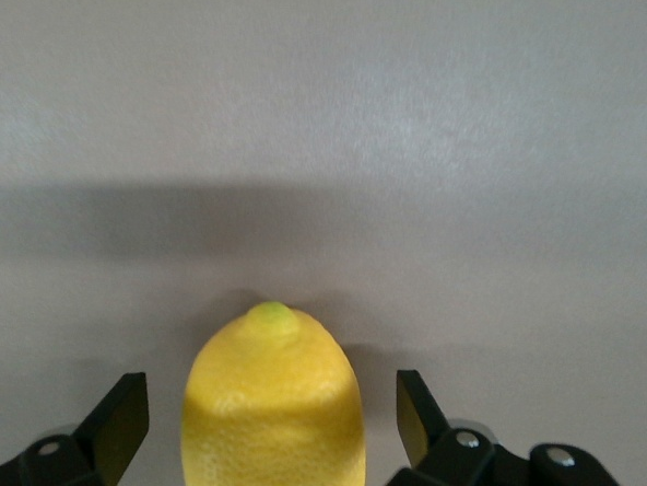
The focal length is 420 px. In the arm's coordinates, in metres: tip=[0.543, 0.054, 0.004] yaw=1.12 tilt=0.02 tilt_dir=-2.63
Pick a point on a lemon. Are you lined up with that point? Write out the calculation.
Lemon: pixel (273, 412)
Going straight down, the gripper lands at: (272, 379)
Offset right in the picture ≈ 0.004 m
Offset up in the picture ≈ 0.006 m (measured parallel to the ground, though from here the point appears below the landing spot)
Picture right, in the arm's axes = (cos(yaw), sin(yaw)) = (cos(1.12), sin(1.12)) = (0.436, 0.900)
Picture up, in the arm's axes = (-sin(yaw), cos(yaw)) = (-0.900, 0.436)
Move = offset right * picture right + offset up * picture up = 0.004 * (0.436, 0.900) + 0.006 * (-0.900, 0.436) = (-0.004, 0.006) m
New position = tip + move = (0.543, 0.054) + (-0.004, 0.006) = (0.539, 0.060) m
Length of the move = sqrt((-0.004)^2 + 0.006^2) = 0.007 m
Lined up (within 0.02 m)? 0.007 < 0.02, so yes
